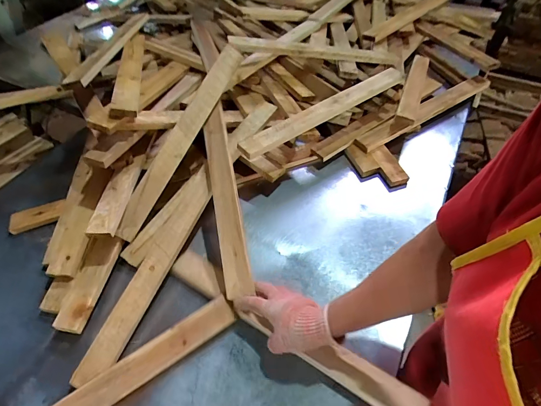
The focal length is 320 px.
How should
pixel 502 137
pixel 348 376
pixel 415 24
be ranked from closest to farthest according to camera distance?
pixel 348 376 < pixel 415 24 < pixel 502 137

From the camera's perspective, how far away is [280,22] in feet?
3.931

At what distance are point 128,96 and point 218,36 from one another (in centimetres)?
67.3

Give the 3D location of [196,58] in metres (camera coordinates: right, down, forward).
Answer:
(-0.225, -0.443, 0.981)

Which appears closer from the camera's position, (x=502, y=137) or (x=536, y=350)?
(x=536, y=350)

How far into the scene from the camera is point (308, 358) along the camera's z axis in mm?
527

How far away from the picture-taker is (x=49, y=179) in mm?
842

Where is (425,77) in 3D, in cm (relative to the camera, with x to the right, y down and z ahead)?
(52.6, -42.7, 109.2)

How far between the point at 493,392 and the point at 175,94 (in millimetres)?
968

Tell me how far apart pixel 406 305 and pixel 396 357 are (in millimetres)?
171

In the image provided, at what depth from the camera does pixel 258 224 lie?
742 millimetres

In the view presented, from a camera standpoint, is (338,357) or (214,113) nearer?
(338,357)

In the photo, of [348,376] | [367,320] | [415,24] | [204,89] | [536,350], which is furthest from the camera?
[415,24]

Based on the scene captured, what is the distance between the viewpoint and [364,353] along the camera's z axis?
54.9 centimetres

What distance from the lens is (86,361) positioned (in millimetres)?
548

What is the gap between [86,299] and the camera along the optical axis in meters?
0.604

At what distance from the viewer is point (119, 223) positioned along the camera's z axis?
26.53 inches

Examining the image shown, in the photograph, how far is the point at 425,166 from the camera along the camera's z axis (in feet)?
3.313

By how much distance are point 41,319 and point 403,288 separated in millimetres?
657

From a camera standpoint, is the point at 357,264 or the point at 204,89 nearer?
the point at 357,264

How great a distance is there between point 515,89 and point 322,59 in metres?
1.468

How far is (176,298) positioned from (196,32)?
109.1 cm

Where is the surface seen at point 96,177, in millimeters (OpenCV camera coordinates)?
(-406, -59, 749)
